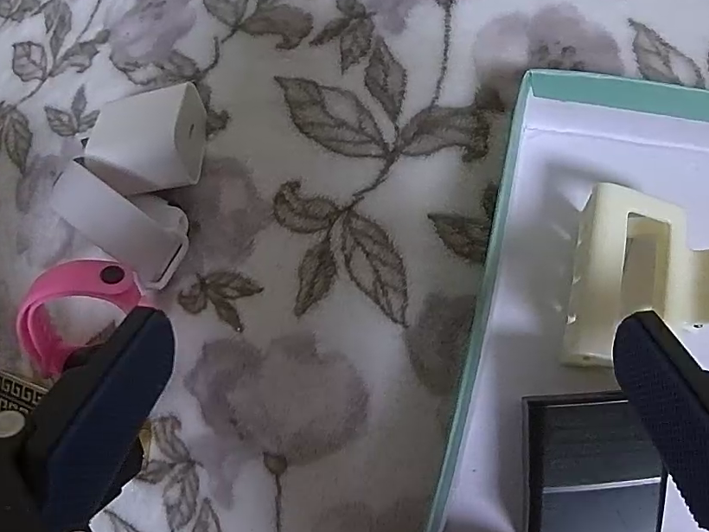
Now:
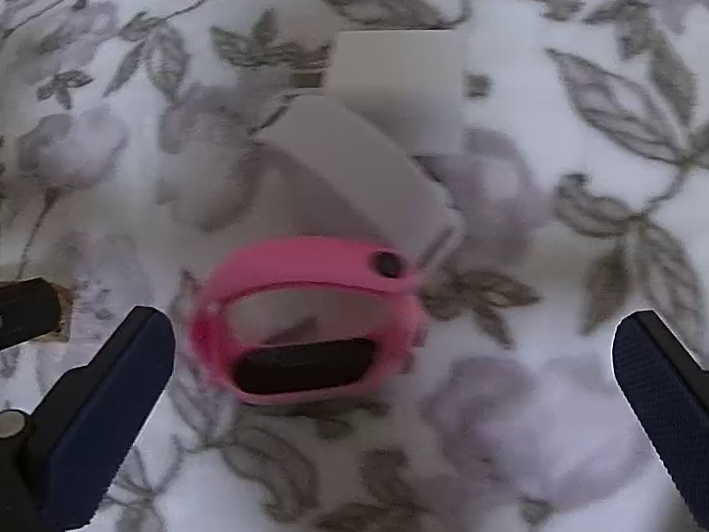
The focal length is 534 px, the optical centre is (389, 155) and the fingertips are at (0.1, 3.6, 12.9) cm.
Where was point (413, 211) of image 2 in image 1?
[135, 236]
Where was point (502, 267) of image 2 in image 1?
[233, 267]
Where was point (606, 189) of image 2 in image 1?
[317, 191]
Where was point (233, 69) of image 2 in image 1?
[59, 139]
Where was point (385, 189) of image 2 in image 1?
[110, 223]
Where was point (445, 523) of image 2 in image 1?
[213, 475]
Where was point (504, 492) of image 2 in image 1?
[250, 448]
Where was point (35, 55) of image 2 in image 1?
out of view
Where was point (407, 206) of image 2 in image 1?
[129, 233]
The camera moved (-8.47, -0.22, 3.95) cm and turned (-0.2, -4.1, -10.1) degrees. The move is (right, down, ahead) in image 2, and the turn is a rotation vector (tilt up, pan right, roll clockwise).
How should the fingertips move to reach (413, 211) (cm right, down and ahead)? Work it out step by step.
In image 1: (135, 236)
Lens distortion: too large to triangulate
Depth ≈ 12.9 cm
Right of the camera = (x − centre x) × depth / focal length = (413 − 389) × 12.9 / 534 = 0.6 cm
Down from the camera = (y − centre y) × depth / focal length = (211 − 155) × 12.9 / 534 = 1.4 cm
From the fingertips = (right, down, depth) − fingertips = (0.6, 1.4, 12.9) − (0.1, 3.6, 12.9) = (0.5, -2.2, 0.0) cm
Between the fingers? no
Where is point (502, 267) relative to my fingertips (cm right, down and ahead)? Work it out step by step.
In image 1: (233, 267)
Lens distortion: small
Corrected for the turn = (233, 267) rotated by (0.2, 4.1, 10.1) degrees = (257, 238)
Shift in x = 257 − 502 = -245 px
Pixels from centre = 257 − 389 = -132 px
Depth = (focal length × move right − pixels from centre × move ahead) / shift = (534 × (-8.47) − (-132) × 3.95) / (-245) = (-4522.98 − (-521.4)) / (-245) = -4001.58 / (-245) = 16.3 cm
Right of the camera ≈ 3.6 cm
Down from the camera ≈ 3.5 cm
From the fingertips = (right, down, depth) − fingertips = (3.6, 3.5, 16.3) − (0.1, 3.6, 12.9) = (3.5, -0.1, 3.4) cm
Between the fingers? no
